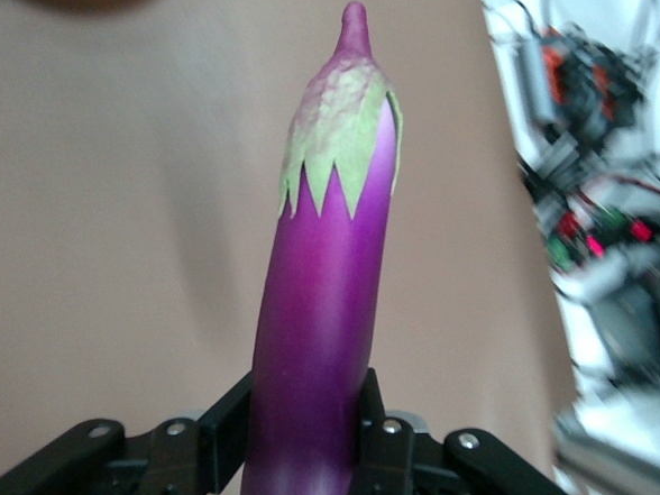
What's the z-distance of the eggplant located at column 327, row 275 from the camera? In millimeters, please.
129 mm

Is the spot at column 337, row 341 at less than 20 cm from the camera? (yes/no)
yes

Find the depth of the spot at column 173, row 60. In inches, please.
15.7 in

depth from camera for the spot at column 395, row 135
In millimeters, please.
139 mm

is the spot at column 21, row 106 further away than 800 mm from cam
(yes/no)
no

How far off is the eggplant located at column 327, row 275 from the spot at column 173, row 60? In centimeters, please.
35.5 cm

